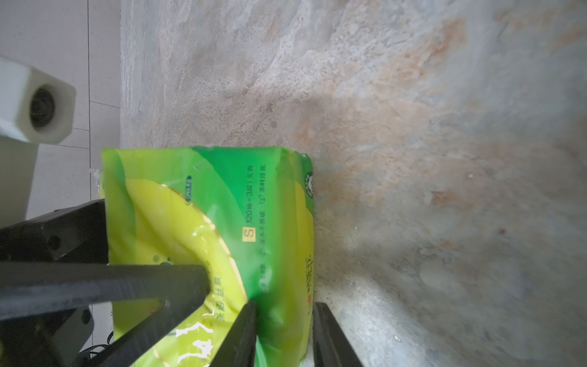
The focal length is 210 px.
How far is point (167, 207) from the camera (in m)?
0.115
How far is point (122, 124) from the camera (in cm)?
45.8
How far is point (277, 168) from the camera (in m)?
0.098
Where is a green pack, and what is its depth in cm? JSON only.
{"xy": [215, 208], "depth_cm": 10.6}
